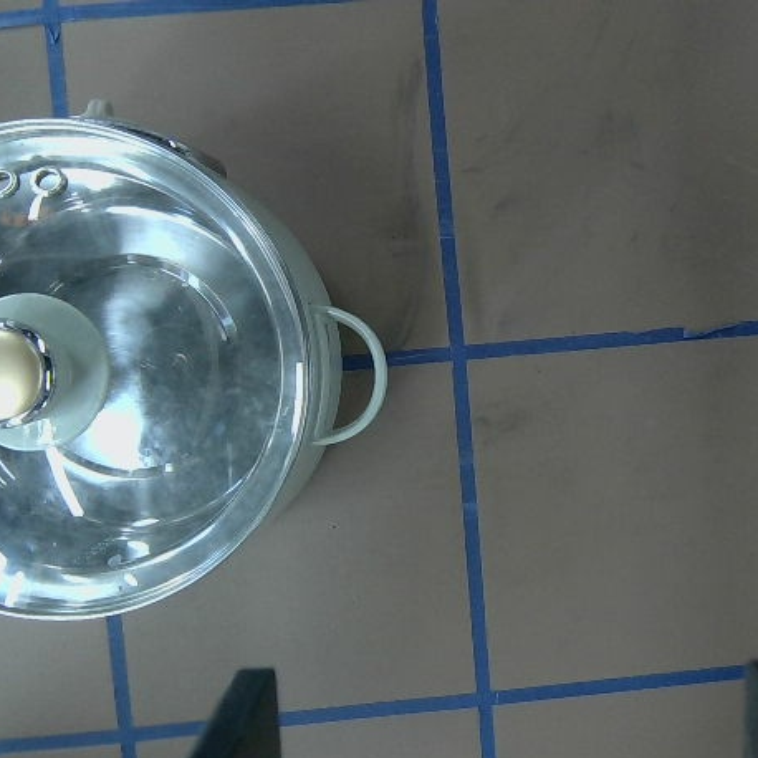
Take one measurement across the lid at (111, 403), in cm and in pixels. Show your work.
Actual size ≈ 23.8 cm
Edge pixels: (111, 128), (111, 611)
Size in the image = 611 − 128 = 483 px
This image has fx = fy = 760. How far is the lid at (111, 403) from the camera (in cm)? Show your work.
Depth = focal length × actual size ÷ size in the image = 760 × 23.8 ÷ 483 = 37.4 cm
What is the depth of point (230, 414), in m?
0.419
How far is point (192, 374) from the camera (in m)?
0.418
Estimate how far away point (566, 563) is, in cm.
52.4
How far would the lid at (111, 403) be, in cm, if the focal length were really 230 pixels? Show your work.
Depth = focal length × actual size ÷ size in the image = 230 × 23.8 ÷ 483 = 11.3 cm
